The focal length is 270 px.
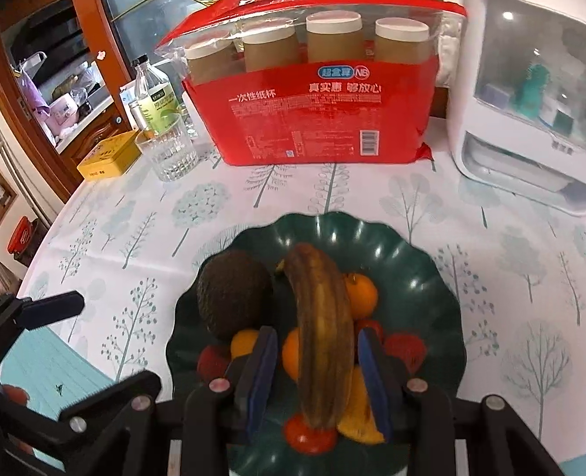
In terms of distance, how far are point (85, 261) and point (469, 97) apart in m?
0.556

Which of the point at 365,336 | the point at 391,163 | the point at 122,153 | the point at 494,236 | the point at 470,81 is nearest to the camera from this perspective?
the point at 365,336

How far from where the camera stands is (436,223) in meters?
0.258

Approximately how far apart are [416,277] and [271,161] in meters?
0.241

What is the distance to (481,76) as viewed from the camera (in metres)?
0.185

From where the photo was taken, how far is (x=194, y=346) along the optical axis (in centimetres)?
20.8

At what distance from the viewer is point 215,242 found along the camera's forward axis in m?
0.297

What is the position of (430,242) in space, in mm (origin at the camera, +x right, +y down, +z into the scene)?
(137, 3, 245)

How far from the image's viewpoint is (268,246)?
25.8cm

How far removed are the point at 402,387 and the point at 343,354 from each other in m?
0.063

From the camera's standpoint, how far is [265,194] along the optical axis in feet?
1.082

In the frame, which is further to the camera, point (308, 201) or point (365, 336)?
point (308, 201)

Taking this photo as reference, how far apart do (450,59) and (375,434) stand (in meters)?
0.440

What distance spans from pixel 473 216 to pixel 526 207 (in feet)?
0.315

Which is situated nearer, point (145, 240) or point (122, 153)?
point (145, 240)

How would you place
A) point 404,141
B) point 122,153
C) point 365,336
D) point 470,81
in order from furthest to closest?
1. point 122,153
2. point 404,141
3. point 470,81
4. point 365,336

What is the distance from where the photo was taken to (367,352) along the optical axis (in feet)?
0.314

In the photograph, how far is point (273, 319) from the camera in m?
0.220

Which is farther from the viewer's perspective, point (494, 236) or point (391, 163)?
point (391, 163)

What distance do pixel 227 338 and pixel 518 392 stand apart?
0.255 m

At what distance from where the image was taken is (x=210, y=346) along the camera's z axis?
194 mm

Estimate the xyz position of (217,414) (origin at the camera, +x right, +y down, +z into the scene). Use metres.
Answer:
(-0.023, 0.050, 0.064)

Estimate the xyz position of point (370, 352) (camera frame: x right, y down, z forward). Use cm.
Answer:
(2.9, 4.3, 9.3)
